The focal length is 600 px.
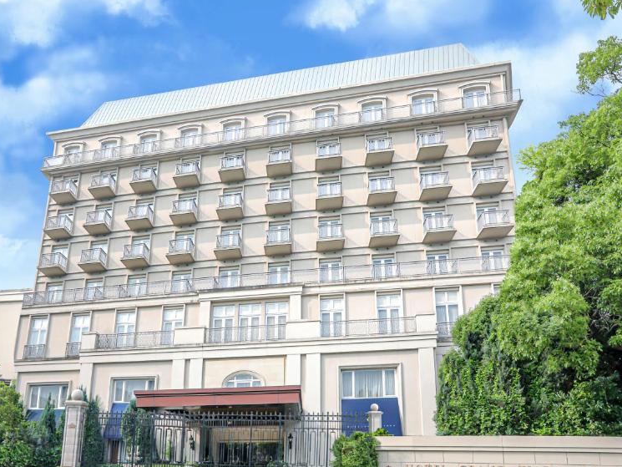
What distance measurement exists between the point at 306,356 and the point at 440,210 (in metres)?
13.0

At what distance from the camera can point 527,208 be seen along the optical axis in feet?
62.9

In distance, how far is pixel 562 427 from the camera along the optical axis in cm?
1662

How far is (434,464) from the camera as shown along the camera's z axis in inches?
611

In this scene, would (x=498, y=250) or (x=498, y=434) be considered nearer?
(x=498, y=434)

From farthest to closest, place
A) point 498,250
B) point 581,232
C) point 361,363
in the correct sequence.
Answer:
point 498,250 > point 361,363 > point 581,232

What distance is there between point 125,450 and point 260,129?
2426 centimetres

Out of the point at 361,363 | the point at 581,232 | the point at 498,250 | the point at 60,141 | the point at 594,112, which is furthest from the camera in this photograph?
the point at 60,141

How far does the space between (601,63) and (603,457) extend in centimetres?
1316

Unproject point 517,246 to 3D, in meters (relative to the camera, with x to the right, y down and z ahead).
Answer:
(5.72, 0.37, 17.04)

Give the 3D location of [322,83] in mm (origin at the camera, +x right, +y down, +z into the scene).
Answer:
(839, -11040, 44475)

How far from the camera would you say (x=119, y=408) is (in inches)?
1218

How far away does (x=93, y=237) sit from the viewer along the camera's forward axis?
133 feet

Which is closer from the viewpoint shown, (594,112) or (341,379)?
(594,112)

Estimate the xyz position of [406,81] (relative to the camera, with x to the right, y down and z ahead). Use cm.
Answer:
(620, -993, 3976)

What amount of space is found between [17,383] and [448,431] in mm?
26016

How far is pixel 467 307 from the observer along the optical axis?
3212 centimetres

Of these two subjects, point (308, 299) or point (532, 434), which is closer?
point (532, 434)

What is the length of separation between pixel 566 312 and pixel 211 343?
19902 millimetres

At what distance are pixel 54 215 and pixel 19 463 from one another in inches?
821

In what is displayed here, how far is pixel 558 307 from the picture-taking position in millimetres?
14490

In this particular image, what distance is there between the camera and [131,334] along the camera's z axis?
110 ft

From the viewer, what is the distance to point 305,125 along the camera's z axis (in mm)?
40611
